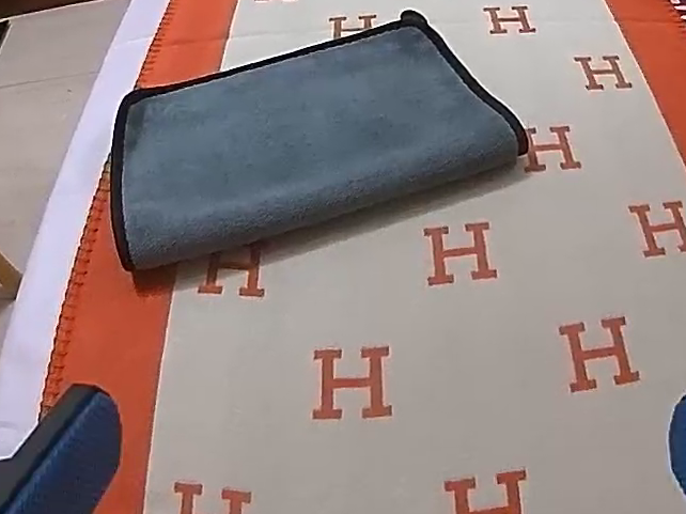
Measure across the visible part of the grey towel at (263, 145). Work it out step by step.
Physical span ≈ 29.0 cm
Endpoints: (111, 190), (478, 84)
Span in the image = √((478 - 111)² + (190 - 84)²) = 382 px
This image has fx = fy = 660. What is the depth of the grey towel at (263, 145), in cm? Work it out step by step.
Distance = focal length · physical span / span in the image = 660 · 29.0 / 382 = 50.1 cm
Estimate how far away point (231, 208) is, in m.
0.426
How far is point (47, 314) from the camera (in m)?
0.402
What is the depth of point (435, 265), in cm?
42.1
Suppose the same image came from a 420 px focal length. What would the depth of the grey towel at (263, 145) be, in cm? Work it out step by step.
Distance = focal length · physical span / span in the image = 420 · 29.0 / 382 = 31.9 cm
